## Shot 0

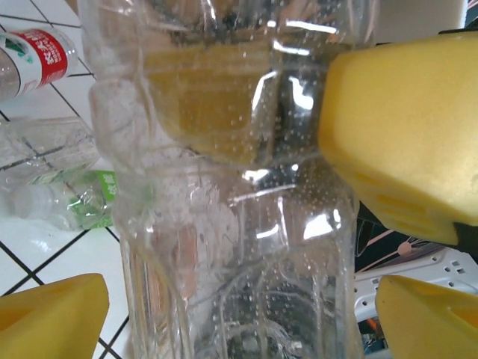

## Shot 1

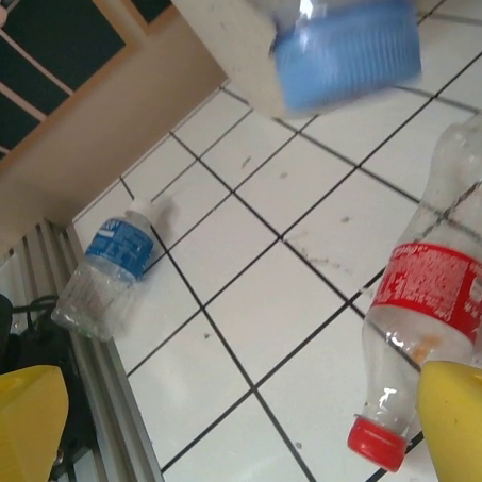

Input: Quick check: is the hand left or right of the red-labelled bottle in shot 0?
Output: right
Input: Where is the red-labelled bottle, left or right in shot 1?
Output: right
